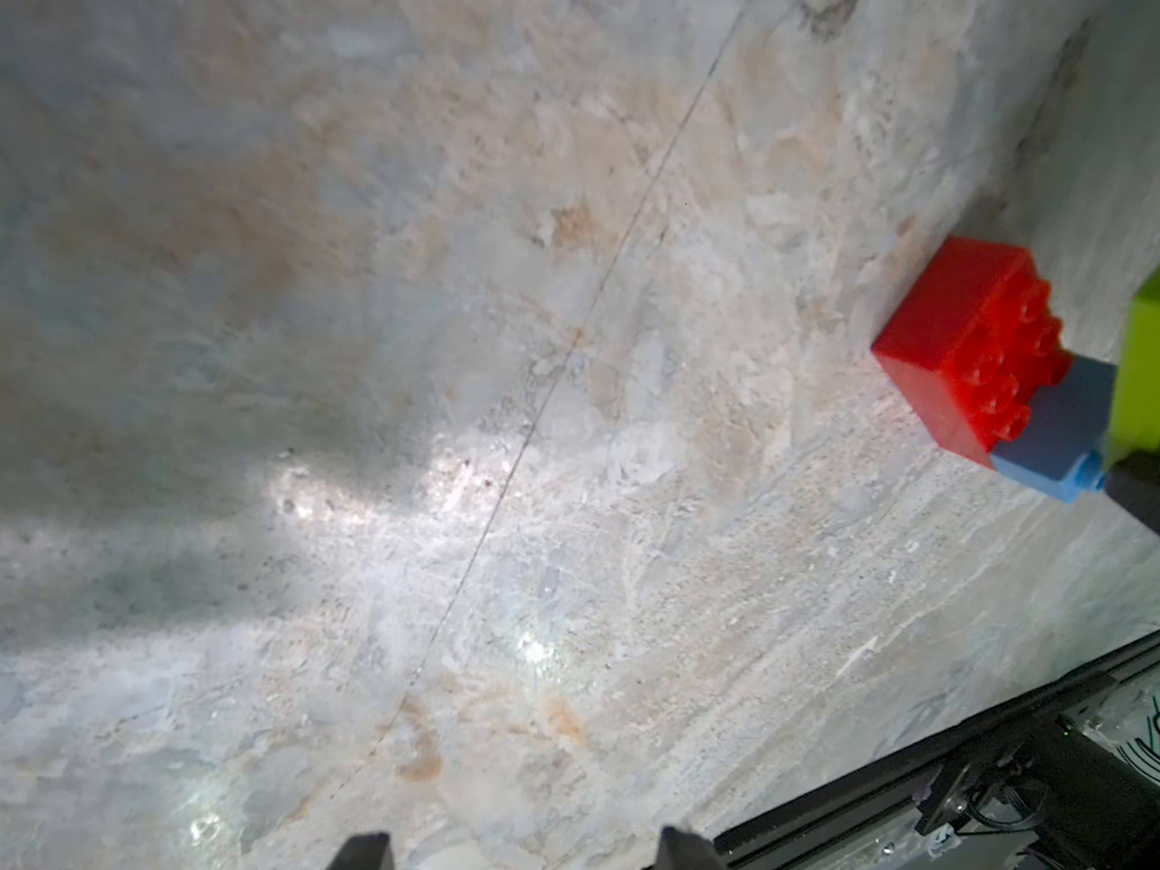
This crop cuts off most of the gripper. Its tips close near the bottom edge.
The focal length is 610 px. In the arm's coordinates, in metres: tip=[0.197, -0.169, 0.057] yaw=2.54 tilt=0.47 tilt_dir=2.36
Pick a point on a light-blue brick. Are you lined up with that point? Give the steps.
Light-blue brick: pixel (1050, 438)
Where the gripper would land: (416, 643)
Offset right in the picture ≈ 0.166 m
Offset up in the picture ≈ 0.024 m
Picture right, in the arm's axes = (cos(yaw), sin(yaw)) = (cos(2.54), sin(2.54)) = (-0.824, 0.566)
Picture up, in the arm's axes = (-sin(yaw), cos(yaw)) = (-0.566, -0.824)
Move = offset right · picture right + offset up · picture up = 0.166 · (-0.824, 0.566) + 0.024 · (-0.566, -0.824) = (-0.150, 0.074) m
Goal = tip + move = (0.197, -0.169) + (-0.150, 0.074) = (0.047, -0.095) m
Length of the move = √((-0.150)² + 0.074²) = 0.167 m
Lined up (within 0.02 m)? 0.167 ≥ 0.02, so no
